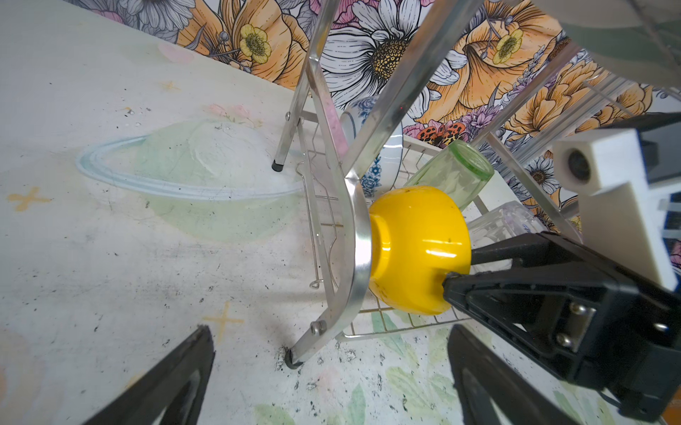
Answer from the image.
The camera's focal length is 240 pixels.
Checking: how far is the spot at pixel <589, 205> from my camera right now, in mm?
153
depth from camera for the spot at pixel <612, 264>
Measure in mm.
143
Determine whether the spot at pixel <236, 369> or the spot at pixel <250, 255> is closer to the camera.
spot at pixel <236, 369>
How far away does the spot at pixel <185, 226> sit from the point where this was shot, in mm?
240
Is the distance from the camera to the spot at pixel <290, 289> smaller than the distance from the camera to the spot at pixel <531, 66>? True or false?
True
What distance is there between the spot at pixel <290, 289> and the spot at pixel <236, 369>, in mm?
79
